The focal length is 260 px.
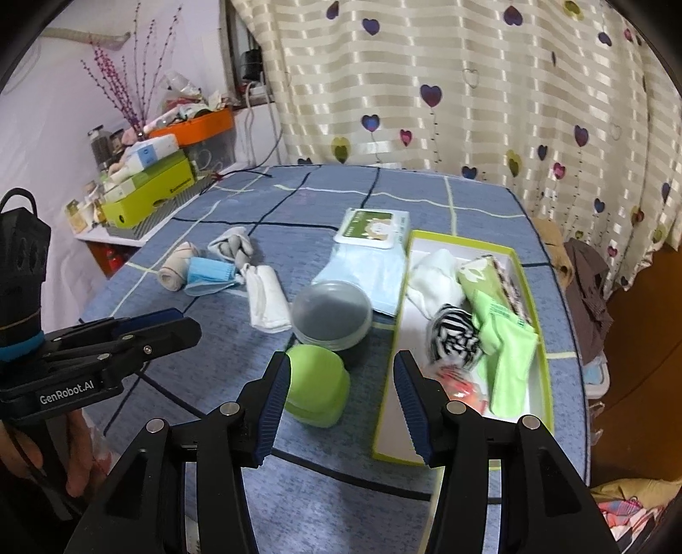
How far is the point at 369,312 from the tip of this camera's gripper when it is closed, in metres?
0.094

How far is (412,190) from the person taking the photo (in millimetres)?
509

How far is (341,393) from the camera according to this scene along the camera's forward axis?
179 millimetres

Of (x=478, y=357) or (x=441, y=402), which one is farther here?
(x=478, y=357)

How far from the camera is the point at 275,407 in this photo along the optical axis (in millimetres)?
89

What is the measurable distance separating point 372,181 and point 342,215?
0.551 feet

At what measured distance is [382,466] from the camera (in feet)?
0.573

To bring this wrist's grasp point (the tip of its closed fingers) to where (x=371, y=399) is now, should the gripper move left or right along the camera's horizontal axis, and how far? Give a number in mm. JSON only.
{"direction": "right", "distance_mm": 27}

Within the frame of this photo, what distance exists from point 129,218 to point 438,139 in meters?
0.840

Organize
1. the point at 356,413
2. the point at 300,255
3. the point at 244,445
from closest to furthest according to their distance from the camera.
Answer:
the point at 244,445 < the point at 356,413 < the point at 300,255

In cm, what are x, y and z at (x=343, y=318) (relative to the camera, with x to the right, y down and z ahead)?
(0.3, 2.4, 21.9)

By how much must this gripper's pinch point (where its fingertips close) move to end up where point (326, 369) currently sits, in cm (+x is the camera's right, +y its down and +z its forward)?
(-1.1, 2.1, 5.4)

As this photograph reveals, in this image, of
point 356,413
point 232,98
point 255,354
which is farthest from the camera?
point 232,98

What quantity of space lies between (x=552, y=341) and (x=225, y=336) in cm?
38.6

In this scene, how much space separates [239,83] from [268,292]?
80.5 cm

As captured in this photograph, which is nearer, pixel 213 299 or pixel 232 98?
pixel 213 299

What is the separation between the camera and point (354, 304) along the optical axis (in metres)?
0.227

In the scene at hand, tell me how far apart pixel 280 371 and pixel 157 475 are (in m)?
0.066

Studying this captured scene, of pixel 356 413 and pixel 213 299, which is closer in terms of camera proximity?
pixel 356 413

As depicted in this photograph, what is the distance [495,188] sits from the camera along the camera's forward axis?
1.688 ft

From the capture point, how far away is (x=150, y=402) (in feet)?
0.704

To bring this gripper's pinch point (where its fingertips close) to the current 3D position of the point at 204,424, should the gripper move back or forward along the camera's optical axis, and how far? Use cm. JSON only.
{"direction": "back", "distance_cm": 6.4}

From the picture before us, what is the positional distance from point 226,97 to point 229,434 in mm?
939

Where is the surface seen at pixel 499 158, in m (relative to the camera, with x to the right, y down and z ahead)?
(0.434, -0.356, 0.551)

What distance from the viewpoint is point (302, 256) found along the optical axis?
366mm

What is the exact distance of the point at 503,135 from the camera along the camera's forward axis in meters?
0.502

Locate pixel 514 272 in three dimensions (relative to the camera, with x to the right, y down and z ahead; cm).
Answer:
(23.2, -2.3, 29.5)
